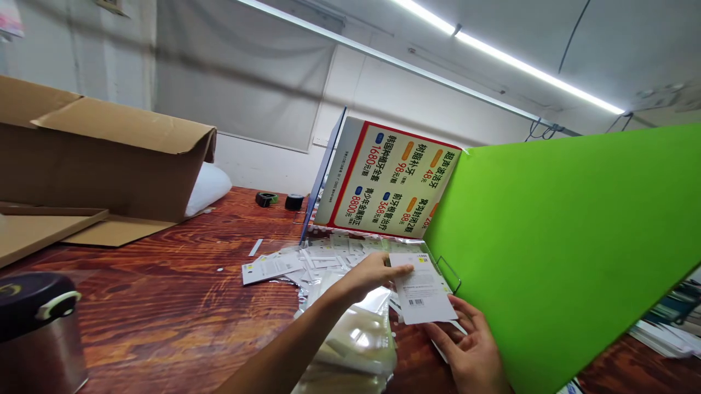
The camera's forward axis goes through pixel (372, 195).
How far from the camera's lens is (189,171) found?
57.1 centimetres

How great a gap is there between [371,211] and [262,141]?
161.8cm

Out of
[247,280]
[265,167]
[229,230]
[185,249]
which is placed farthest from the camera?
[265,167]

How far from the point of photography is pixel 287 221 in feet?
2.702

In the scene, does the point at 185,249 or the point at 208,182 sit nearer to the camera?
the point at 185,249

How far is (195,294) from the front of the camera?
1.215 ft

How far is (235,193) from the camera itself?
1061mm

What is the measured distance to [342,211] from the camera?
0.779m

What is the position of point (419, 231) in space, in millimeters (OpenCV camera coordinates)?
(236, 244, 876)

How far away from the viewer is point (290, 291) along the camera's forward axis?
42.5 centimetres

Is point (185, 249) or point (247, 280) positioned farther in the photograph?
point (185, 249)

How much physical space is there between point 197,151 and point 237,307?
0.612m

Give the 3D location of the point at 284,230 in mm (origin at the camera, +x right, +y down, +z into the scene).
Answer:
(-367, 196, 719)

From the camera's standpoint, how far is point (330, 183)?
72.5 cm

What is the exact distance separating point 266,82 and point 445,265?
214.0 centimetres

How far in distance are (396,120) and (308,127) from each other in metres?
0.998

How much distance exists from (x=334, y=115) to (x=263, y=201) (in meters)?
1.469

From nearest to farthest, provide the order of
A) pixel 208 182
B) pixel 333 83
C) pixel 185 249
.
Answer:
pixel 185 249 < pixel 208 182 < pixel 333 83

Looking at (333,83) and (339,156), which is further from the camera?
(333,83)

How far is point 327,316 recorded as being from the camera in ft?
0.739

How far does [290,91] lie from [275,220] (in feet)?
5.336

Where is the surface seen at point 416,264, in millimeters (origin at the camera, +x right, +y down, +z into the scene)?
(84, 177, 336)

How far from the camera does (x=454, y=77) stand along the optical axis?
5.728 feet
